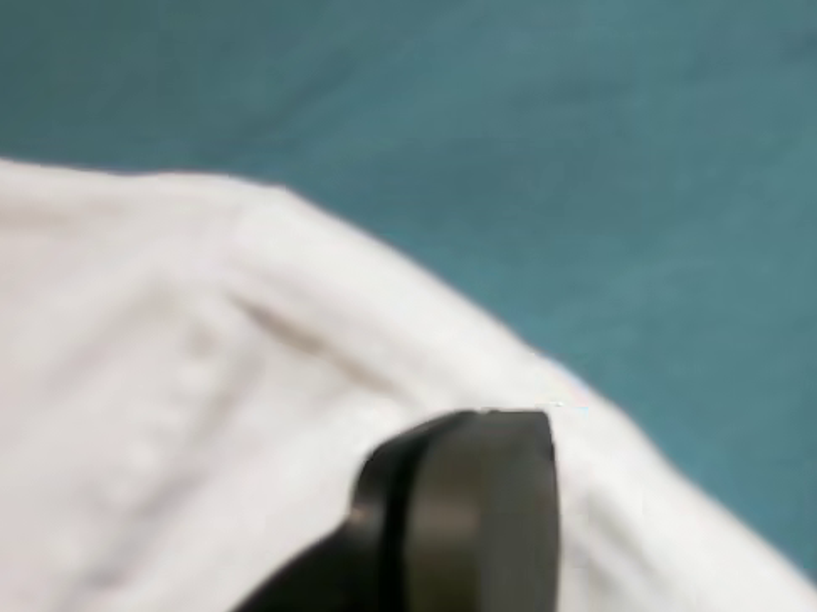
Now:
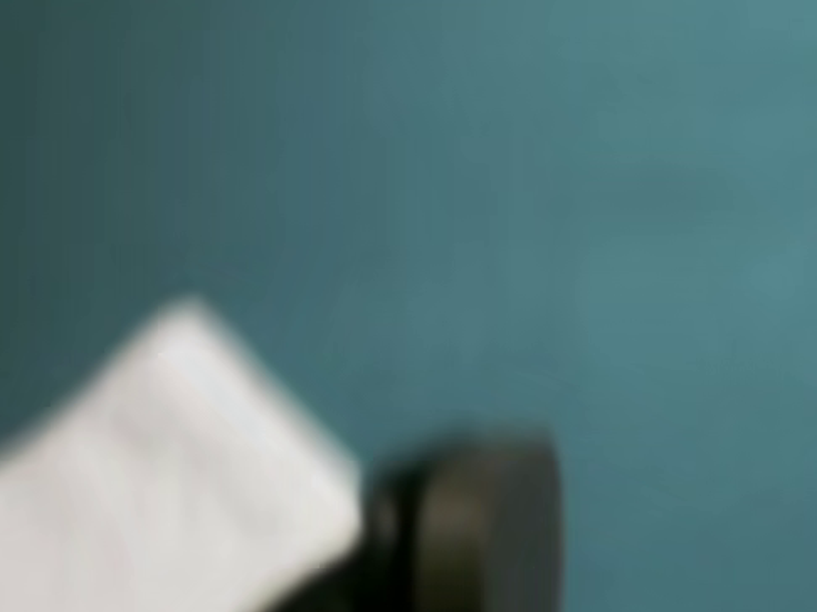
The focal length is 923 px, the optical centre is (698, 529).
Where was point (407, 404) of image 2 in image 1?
out of view
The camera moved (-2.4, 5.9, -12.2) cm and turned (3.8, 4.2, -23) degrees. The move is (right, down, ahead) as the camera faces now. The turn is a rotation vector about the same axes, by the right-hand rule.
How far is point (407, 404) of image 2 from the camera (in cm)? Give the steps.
In image 1: out of view, so can't triangulate
Depth by eye: about 24.7 cm
